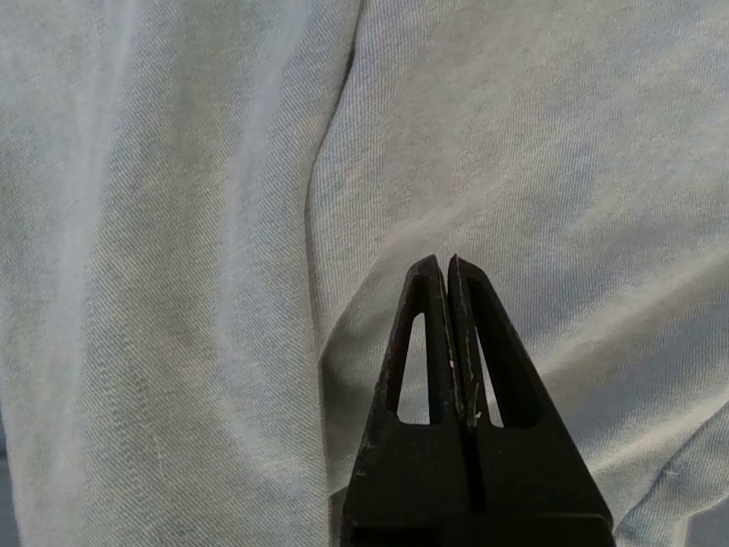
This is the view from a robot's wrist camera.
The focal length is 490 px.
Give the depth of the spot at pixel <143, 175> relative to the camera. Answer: 0.156 m.
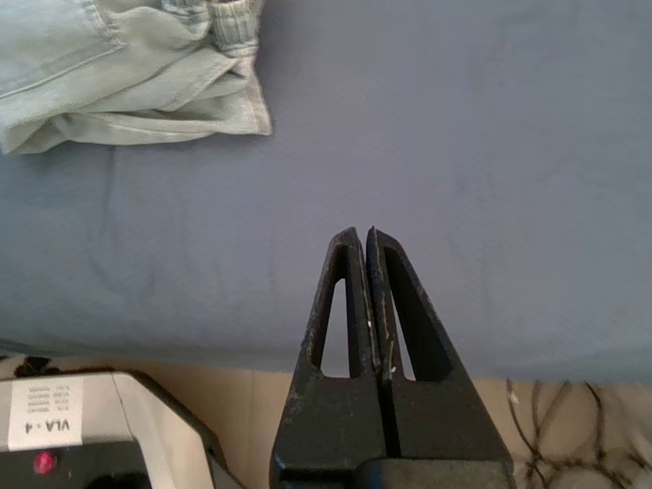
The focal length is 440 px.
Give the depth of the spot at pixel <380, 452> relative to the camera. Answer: 0.072 m.
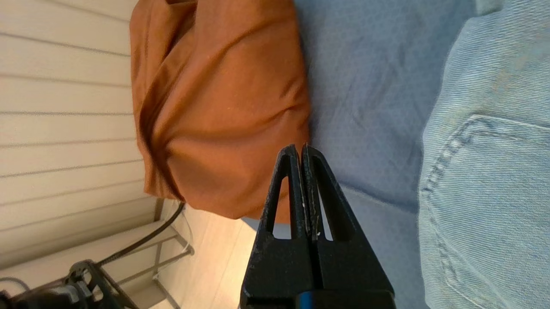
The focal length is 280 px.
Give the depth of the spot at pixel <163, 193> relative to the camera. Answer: 0.368 m.
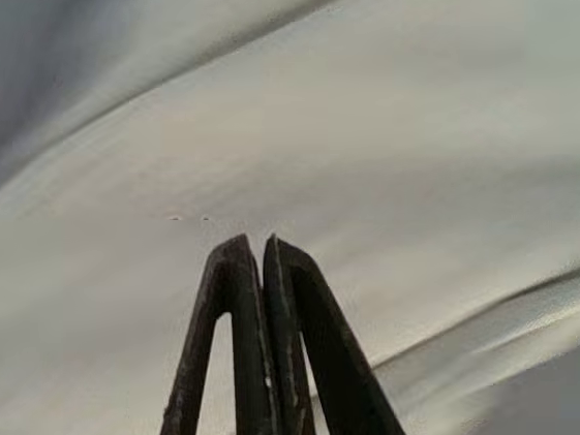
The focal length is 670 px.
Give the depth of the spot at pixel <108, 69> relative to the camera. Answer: 0.250 m.
